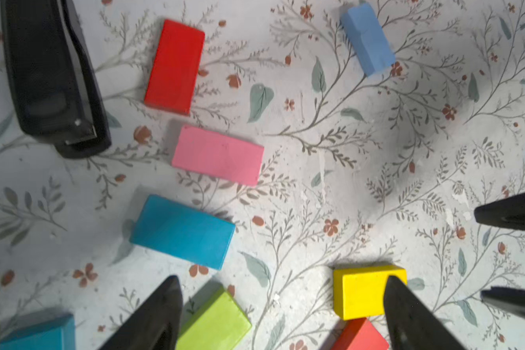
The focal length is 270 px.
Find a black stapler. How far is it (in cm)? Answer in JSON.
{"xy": [47, 63], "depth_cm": 13.7}
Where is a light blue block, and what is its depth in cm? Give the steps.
Location: (368, 38)
Endpoints: (351, 6), (383, 71)
Size in pixels = √((383 - 351)² + (71 - 6)²) = 72 px
True size ≈ 6.4 cm
Depth = focal length · true size / size in pixels = 270 · 6.4 / 72 = 24.0 cm
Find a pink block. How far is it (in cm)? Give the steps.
Location: (218, 154)
Endpoints: (176, 145), (261, 166)
Size in pixels = √((261 - 176)² + (166 - 145)²) = 88 px
True size ≈ 6.0 cm
Depth = focal length · true size / size in pixels = 270 · 6.0 / 88 = 18.4 cm
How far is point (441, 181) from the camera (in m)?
0.266
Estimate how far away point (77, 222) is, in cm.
16.7
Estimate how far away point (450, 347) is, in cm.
6.4
